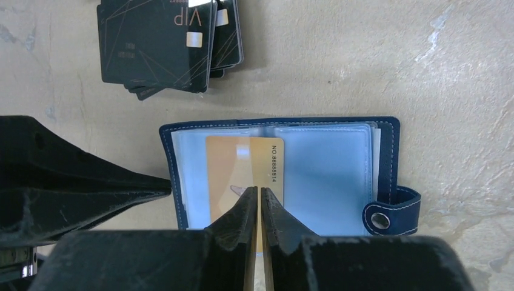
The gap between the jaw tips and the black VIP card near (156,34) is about 0.121 meters.
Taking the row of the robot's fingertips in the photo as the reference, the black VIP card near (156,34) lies above it.
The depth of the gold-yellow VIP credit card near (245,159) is 0.181 meters.
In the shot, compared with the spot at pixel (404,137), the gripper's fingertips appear lower.
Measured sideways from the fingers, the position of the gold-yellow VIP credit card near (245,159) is 0.009 meters left.
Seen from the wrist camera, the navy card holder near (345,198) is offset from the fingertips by 0.056 meters right.
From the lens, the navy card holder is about 0.169 meters away.
